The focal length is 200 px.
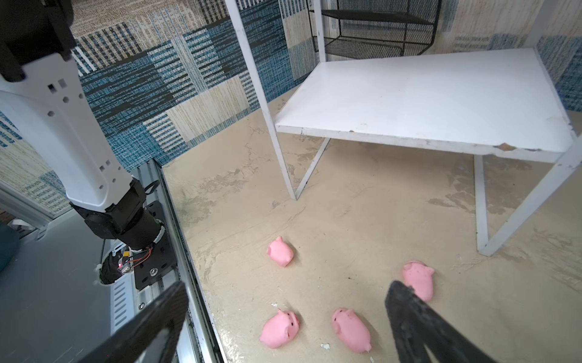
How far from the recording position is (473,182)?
337mm

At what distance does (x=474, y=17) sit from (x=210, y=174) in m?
0.693

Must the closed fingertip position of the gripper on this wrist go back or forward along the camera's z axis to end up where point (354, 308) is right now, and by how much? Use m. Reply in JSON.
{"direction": "forward", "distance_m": 0.170}

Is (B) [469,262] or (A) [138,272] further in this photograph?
(A) [138,272]

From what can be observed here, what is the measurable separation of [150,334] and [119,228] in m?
0.362

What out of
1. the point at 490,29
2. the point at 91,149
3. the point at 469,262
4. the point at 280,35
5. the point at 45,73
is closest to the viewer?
the point at 45,73

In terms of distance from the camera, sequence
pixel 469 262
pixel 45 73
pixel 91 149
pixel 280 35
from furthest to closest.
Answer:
pixel 280 35
pixel 469 262
pixel 91 149
pixel 45 73

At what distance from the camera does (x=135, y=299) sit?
13.66 inches

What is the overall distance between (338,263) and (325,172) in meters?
0.182

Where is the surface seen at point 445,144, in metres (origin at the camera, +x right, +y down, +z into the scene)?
(0.150, -0.030, 0.195)

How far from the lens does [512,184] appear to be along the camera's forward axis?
1.045 ft

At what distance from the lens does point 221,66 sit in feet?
2.127

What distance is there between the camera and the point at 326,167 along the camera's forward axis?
44.3 centimetres

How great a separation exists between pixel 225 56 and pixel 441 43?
597 mm

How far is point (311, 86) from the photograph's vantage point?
33.7 cm

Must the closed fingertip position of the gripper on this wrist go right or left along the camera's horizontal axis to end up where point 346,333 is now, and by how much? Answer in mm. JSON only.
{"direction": "right", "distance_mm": 66}

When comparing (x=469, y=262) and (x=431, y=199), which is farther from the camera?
(x=431, y=199)

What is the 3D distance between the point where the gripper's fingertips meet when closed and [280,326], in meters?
0.193

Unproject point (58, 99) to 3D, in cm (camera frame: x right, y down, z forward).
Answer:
(-22.0, -7.1, 19.6)

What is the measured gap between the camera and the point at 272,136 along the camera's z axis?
0.303 metres

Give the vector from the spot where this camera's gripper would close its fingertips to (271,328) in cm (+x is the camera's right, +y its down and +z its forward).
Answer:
(-1.9, 12.1, 15.5)

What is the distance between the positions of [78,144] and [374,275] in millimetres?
390

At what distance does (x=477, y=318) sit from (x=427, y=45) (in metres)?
0.559

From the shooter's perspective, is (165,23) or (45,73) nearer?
(45,73)

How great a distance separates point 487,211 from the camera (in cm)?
30.2

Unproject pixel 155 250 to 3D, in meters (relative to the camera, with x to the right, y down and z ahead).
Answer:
(-0.257, 0.130, 0.397)

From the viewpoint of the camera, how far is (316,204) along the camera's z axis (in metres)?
0.385
